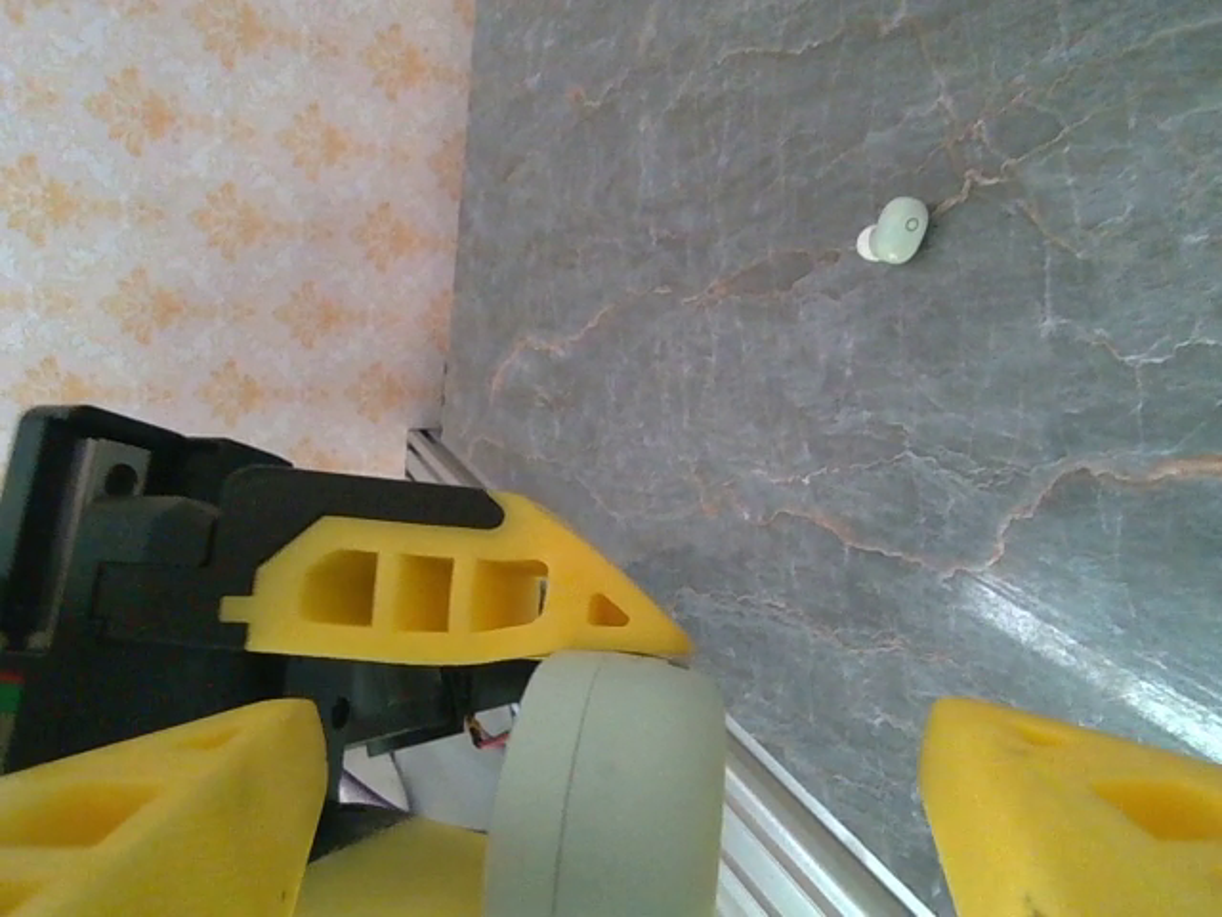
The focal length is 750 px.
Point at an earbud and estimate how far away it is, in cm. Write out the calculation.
Position in the image: (896, 228)
Endpoints: (878, 216), (915, 252)
Apparent size = sqrt((915 - 878)^2 + (252 - 216)^2) = 52 px
Real size: about 1.7 cm
Distance = focal length * real size / apparent size = 750 * 1.7 / 52 = 24.5 cm
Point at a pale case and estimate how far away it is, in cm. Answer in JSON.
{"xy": [602, 812], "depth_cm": 8.4}
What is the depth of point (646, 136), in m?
0.377
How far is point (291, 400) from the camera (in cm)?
67.0
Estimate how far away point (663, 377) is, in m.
0.376
